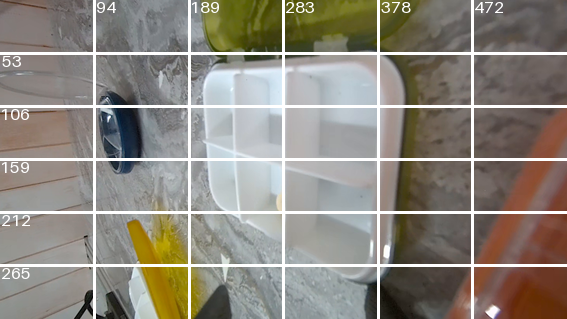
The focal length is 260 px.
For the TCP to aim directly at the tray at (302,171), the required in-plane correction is 0.00 meters to the left and 0.04 meters up.
